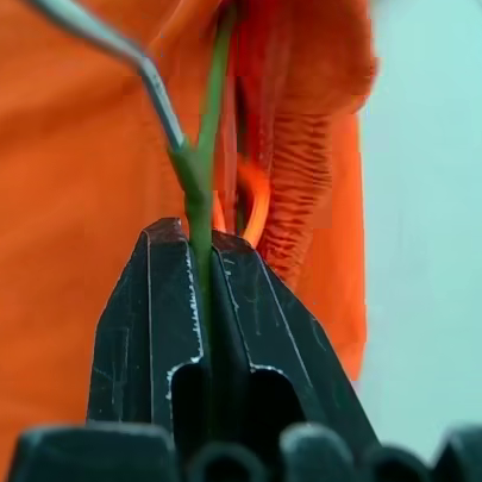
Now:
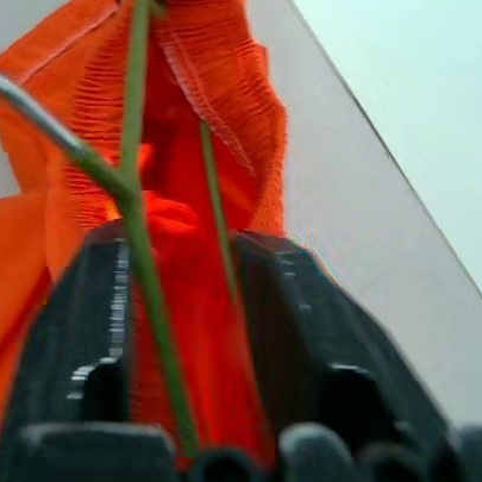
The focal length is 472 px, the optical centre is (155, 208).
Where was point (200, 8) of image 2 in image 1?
moved
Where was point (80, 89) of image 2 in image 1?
moved
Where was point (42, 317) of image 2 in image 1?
on the gripper
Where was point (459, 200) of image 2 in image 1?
out of view
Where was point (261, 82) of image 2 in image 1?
moved
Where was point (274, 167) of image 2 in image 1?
moved
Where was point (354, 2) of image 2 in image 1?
out of view
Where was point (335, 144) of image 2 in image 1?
[471, 95]
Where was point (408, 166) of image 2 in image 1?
out of view
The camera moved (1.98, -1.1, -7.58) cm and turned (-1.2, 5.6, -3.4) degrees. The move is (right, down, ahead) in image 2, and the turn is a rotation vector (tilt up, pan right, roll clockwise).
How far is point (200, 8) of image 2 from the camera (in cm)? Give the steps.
Match in image 1: it moved, so can't triangulate
Estimated depth ≈ 12.5 cm
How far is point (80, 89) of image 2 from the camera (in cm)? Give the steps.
Match in image 1: it moved, so can't triangulate
Estimated depth ≈ 12.5 cm
